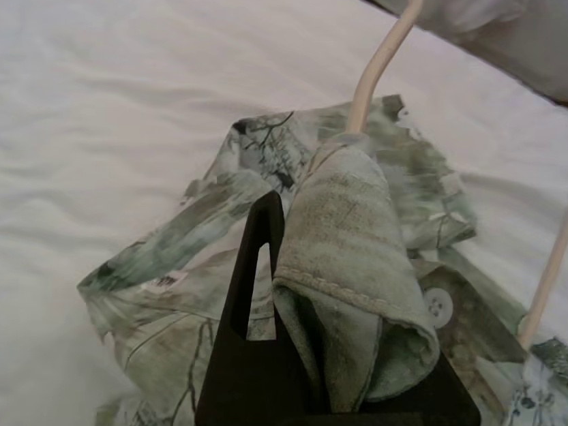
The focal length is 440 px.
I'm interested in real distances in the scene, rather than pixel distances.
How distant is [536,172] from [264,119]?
24.6cm

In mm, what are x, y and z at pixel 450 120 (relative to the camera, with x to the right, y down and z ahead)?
(158, -88, 434)

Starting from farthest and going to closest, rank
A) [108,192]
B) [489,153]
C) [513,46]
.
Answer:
[513,46], [489,153], [108,192]

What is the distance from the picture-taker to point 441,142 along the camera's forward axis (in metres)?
0.42

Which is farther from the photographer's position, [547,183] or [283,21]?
[283,21]

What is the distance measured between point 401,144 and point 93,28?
0.35 m

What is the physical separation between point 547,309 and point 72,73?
468mm

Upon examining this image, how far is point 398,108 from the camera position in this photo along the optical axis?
427 mm

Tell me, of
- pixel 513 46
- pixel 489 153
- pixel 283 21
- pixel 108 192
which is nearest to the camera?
pixel 108 192

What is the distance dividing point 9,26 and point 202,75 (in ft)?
0.76

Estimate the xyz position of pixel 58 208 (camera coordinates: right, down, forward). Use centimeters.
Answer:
(-18.0, -0.3, 34.3)

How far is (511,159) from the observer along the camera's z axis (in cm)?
41.1

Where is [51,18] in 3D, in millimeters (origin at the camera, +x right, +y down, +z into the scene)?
(-259, -217, 484)

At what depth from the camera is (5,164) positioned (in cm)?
36.4

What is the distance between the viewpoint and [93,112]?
405mm

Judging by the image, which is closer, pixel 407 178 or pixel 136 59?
pixel 407 178

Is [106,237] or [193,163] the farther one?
[193,163]

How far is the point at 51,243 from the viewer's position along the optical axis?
12.88 inches

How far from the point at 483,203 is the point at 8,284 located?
37.8 cm

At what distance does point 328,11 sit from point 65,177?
1.151ft

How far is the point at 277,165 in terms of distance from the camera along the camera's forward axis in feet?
1.17

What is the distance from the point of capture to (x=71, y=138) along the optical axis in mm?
385

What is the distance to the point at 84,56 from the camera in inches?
17.65
